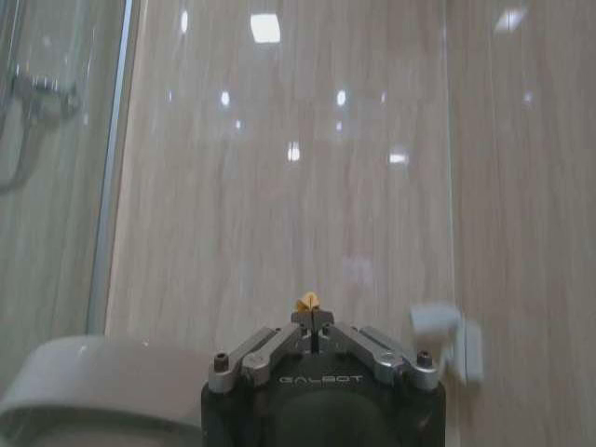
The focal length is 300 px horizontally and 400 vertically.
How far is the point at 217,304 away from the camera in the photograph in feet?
2.482

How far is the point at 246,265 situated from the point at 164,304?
221mm

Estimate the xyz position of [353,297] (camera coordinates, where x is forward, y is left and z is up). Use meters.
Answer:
(0.738, -0.125, -0.126)

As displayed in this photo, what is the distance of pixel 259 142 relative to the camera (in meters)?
0.800

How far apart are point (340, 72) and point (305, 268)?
410mm

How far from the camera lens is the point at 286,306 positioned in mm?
753

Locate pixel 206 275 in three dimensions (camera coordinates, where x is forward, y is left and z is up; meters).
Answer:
(0.765, 0.244, -0.089)

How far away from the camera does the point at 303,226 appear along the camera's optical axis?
766mm

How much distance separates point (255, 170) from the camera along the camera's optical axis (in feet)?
2.602

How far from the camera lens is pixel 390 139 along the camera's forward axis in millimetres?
783

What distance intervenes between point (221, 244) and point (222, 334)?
17.0 cm

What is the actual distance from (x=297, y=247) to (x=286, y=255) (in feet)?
0.106

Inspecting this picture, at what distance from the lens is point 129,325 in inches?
29.97

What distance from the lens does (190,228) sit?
783mm
